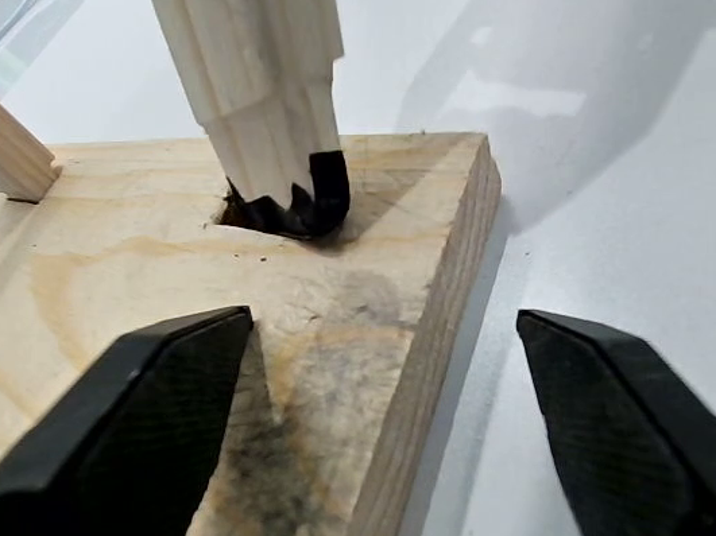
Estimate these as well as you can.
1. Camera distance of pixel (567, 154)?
Depth: 5.2 inches.
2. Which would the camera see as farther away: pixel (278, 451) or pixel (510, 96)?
Pixel (510, 96), by depth.
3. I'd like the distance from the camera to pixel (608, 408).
About 2.3 inches from the camera.
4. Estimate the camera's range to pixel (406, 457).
Maybe 3.4 inches.
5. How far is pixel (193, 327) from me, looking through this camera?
3.1 inches or so.
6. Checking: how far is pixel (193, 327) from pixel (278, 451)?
It comes to 1.2 inches.
